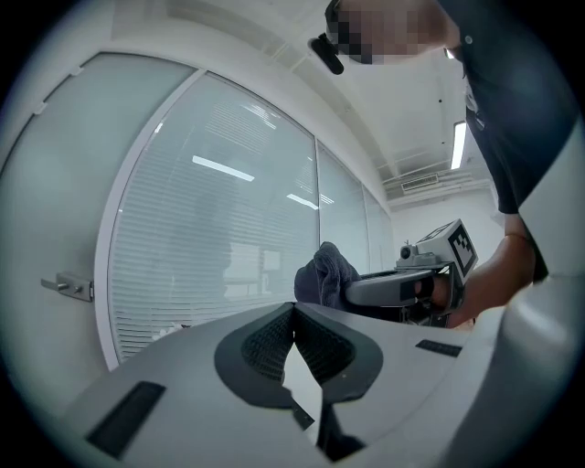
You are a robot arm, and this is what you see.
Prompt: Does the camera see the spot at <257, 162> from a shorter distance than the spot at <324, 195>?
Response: Yes.

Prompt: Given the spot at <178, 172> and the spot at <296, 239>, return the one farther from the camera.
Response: The spot at <296, 239>.

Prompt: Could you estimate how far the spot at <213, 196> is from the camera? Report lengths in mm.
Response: 531 mm.

